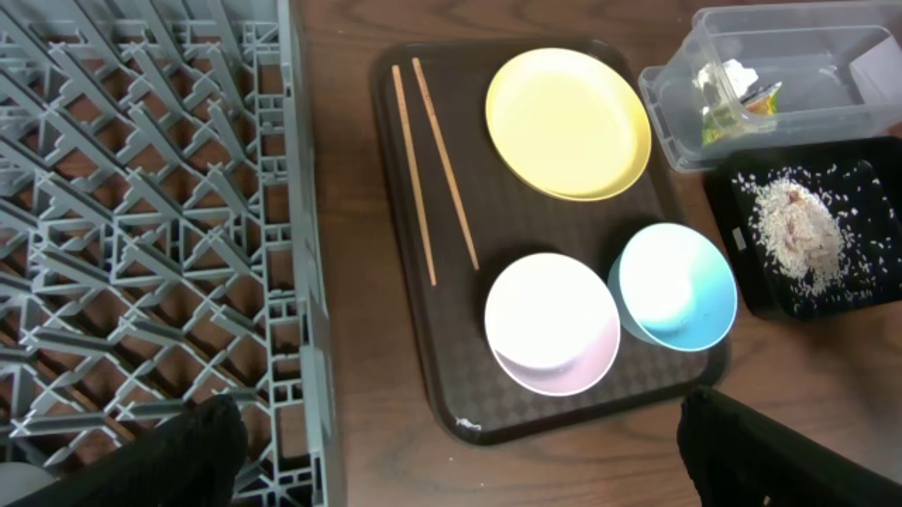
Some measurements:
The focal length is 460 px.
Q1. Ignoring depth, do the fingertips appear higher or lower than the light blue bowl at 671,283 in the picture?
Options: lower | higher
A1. lower

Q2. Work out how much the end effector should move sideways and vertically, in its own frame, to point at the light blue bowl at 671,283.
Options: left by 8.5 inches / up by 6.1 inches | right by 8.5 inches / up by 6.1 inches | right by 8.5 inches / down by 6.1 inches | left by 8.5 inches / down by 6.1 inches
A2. right by 8.5 inches / down by 6.1 inches

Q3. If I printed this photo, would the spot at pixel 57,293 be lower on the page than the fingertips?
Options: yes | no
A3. no

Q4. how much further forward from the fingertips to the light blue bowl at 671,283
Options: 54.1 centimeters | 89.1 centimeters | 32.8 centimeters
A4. 32.8 centimeters

